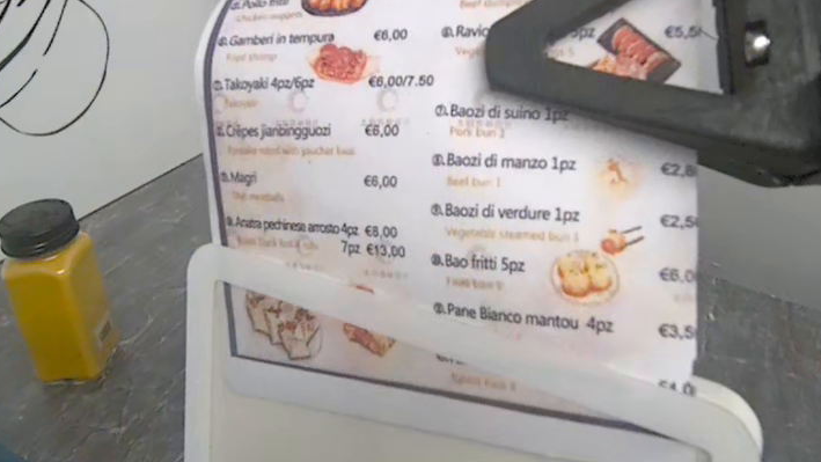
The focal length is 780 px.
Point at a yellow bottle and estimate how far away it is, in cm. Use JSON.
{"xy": [51, 273], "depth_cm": 46.0}
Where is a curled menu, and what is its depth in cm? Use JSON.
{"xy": [484, 206], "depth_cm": 19.5}
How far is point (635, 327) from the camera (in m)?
0.183
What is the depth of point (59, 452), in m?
0.451
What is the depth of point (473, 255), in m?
0.197
